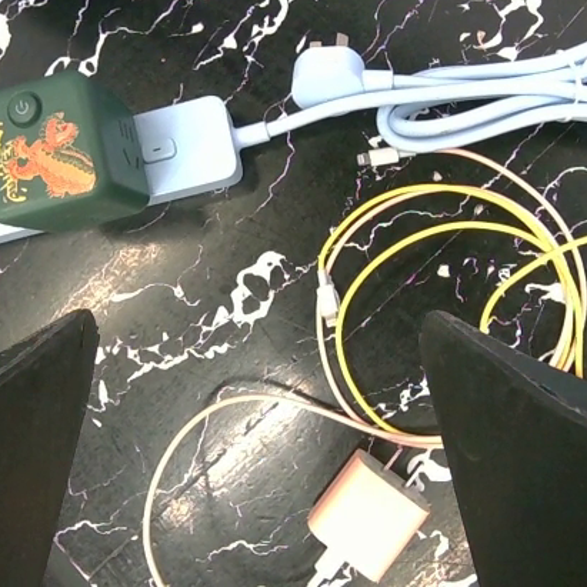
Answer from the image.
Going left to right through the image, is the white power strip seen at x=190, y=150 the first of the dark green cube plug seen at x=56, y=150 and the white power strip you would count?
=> No.
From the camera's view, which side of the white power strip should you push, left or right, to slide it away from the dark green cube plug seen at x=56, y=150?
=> Left.
